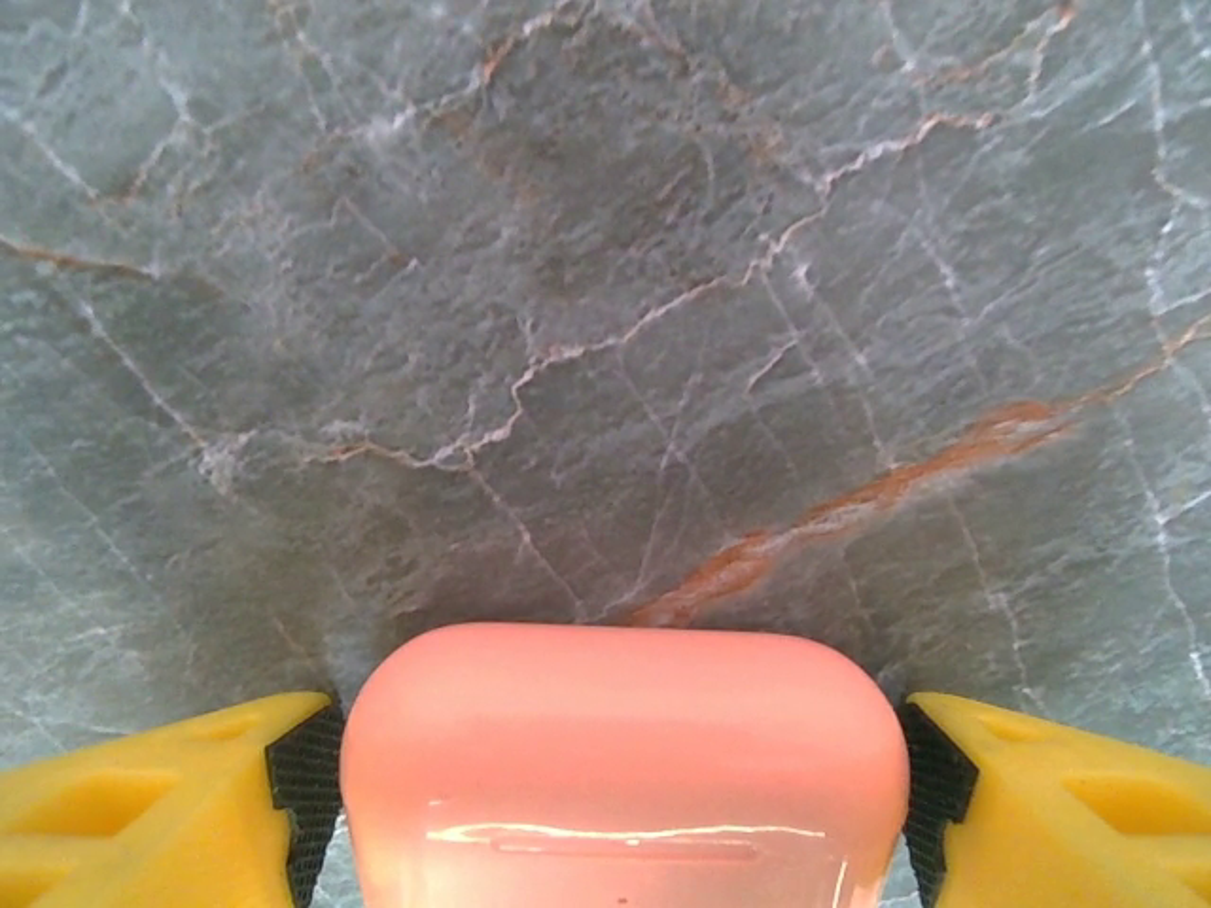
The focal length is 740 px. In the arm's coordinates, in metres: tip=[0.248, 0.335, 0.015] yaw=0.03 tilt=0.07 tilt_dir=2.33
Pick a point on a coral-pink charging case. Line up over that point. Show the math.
Coral-pink charging case: at (621, 757)
Going straight down, the gripper lands at: (616, 726)
Offset right in the picture ≈ 0.001 m
Offset up in the picture ≈ 0.013 m, ignoring height (the point only appears below the landing spot because of the viewpoint)
Picture right, in the arm's axes = (cos(yaw), sin(yaw)) = (cos(0.03), sin(0.03)) = (1.000, 0.030)
Picture up, in the arm's axes = (-sin(yaw), cos(yaw)) = (-0.030, 1.000)
Move = offset right × picture right + offset up × picture up = 0.001 × (1.000, 0.030) + 0.013 × (-0.030, 1.000) = (0.001, 0.013) m
Goal = tip + move = (0.248, 0.335) + (0.001, 0.013) = (0.249, 0.348) m
Distance to move = √(0.001² + 0.013²) = 0.013 m
Lined up already (within 0.02 m)? 0.013 < 0.02, so yes
